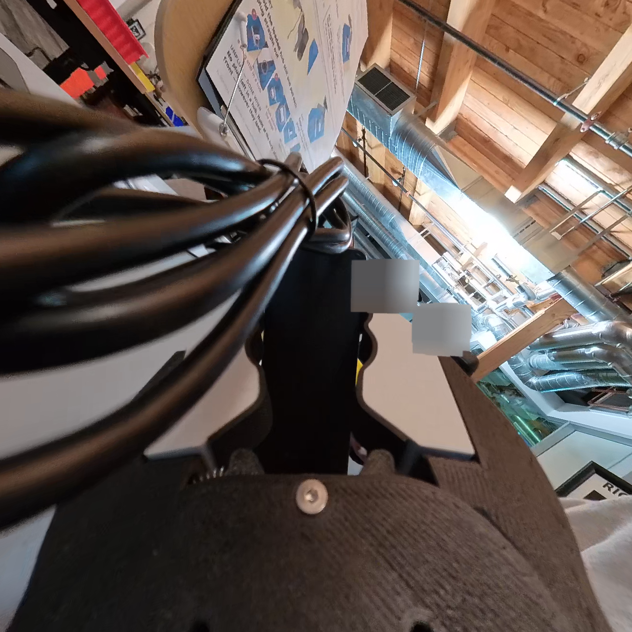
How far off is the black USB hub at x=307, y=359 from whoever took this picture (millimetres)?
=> 119 millimetres
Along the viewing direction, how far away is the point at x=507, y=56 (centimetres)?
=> 235.5 centimetres
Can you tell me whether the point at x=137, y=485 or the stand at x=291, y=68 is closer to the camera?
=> The point at x=137, y=485
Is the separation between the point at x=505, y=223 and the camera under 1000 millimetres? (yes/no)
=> No
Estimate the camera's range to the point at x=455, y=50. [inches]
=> 92.7 inches
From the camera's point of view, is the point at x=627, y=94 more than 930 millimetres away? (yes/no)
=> Yes
